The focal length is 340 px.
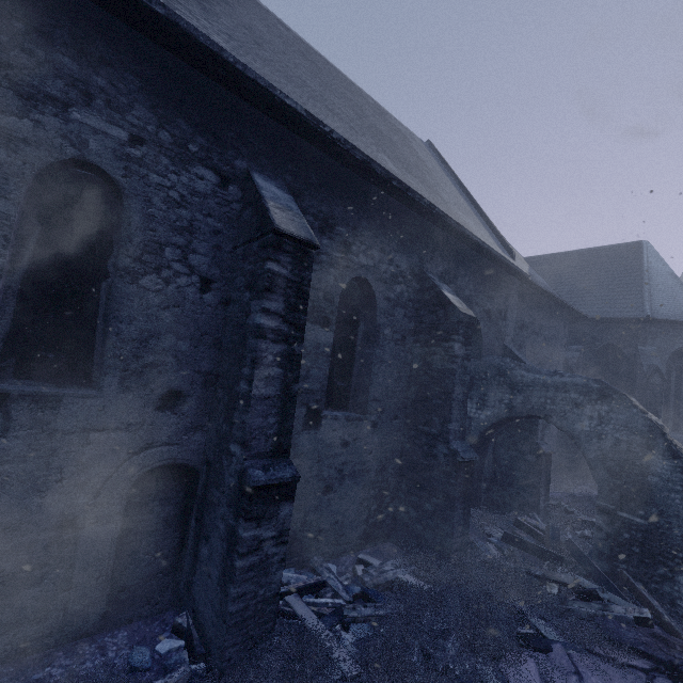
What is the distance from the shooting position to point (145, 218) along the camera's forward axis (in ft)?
14.0

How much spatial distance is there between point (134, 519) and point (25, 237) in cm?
353

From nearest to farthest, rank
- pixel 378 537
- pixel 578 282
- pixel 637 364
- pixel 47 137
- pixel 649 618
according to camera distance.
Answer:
pixel 47 137 < pixel 649 618 < pixel 378 537 < pixel 637 364 < pixel 578 282

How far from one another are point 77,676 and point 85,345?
3.30 meters

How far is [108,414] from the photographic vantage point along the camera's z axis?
4055mm

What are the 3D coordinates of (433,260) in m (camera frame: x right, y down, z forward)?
(2.19, -1.91, 8.09)

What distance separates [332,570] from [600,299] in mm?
17791

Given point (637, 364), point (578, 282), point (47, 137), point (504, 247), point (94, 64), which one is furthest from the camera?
point (578, 282)

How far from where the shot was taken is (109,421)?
406cm

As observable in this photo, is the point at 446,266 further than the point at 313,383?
Yes

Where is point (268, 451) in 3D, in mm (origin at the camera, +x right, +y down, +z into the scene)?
(-861, 1301, 4023)

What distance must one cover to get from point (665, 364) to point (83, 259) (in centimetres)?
2006

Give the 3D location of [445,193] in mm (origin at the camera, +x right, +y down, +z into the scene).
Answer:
(3171, -4504, 10406)

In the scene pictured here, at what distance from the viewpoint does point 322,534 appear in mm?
6152

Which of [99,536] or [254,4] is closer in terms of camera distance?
[99,536]

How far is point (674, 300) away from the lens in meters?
15.3

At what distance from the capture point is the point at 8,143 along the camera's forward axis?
11.4ft

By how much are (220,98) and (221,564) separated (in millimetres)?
6011

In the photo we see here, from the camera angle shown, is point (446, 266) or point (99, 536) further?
point (446, 266)

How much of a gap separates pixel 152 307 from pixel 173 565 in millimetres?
3419

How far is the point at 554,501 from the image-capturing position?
10367 millimetres

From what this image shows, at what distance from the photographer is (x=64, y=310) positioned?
4.03 meters

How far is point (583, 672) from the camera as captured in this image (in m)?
4.21
